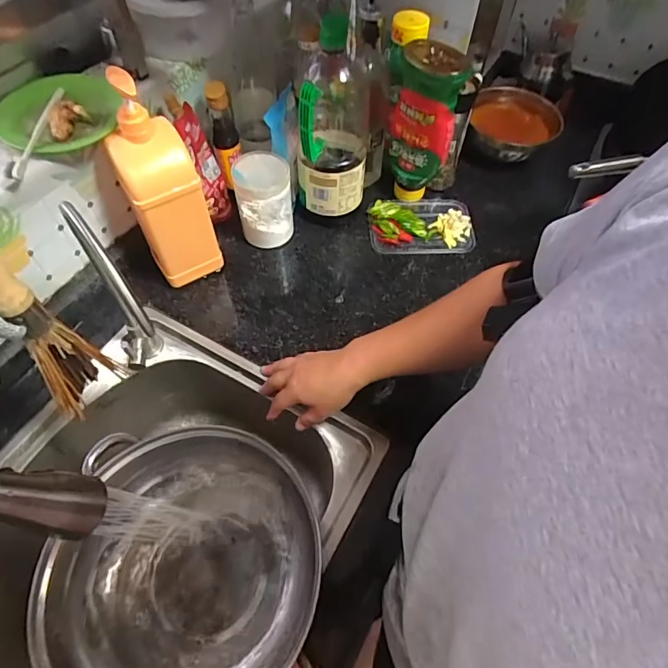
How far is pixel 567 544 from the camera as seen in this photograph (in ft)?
0.68

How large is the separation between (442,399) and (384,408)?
0.10 meters

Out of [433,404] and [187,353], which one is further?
[433,404]

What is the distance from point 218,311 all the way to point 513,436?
516 mm

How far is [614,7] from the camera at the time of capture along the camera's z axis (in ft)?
2.67

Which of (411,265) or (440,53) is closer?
(440,53)

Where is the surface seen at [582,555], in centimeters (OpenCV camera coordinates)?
(10.8, 9.7, 20.1)

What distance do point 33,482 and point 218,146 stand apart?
22.42 inches

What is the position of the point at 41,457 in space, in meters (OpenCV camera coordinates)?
(-0.365, 0.154, 0.575)

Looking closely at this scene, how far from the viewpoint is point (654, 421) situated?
0.20 m

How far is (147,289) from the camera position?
27.03 inches

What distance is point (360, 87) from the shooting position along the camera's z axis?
2.063 feet

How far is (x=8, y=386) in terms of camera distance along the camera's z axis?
589 millimetres

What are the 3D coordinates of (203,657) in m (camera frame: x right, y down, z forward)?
(-0.126, 0.312, 0.444)

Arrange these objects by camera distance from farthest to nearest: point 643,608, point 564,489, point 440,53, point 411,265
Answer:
1. point 411,265
2. point 440,53
3. point 564,489
4. point 643,608

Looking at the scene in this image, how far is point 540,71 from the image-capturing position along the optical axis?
86.9cm

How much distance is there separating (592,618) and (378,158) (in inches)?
29.08

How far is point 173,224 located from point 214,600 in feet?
1.48

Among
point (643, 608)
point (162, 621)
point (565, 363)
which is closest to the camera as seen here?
point (643, 608)

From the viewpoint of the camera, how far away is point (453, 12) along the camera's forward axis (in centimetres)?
83.7

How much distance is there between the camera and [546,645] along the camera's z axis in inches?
7.83

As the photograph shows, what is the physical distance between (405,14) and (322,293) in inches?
16.33

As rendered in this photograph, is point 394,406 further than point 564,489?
Yes
